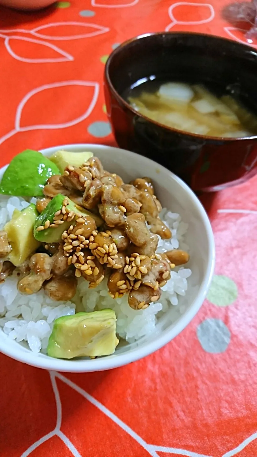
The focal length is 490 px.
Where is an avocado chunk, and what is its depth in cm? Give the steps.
Location: (83, 335)
Edges: (48, 343), (116, 327)
Apparent span = sqrt((116 - 48)^2 + (343 - 327)^2) = 70 px
True span ≈ 3.3 cm
Depth = focal length * true span / apparent span = 490 * 3.3 / 70 = 23.1 cm
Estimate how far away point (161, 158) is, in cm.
29.1
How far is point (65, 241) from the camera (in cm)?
24.2
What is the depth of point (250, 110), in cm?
32.5
